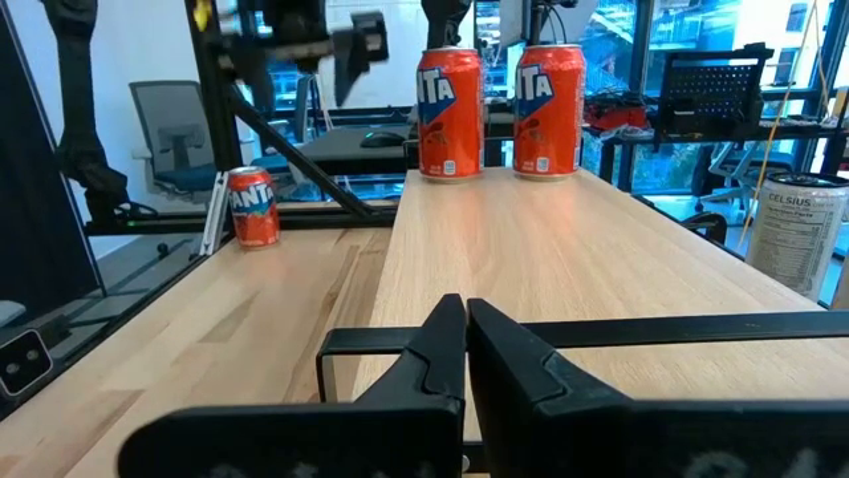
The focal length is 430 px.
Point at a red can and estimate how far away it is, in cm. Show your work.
Location: (449, 79)
Opposite edges: (449, 48), (449, 179)
Size in the image = 179 − 48 = 131 px
Actual size ≈ 12.1 cm
Depth = focal length × actual size / size in the image = 430 × 12.1 / 131 = 39.7 cm
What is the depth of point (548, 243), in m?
0.267
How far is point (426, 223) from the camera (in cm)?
30.9
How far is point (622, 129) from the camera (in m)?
2.061
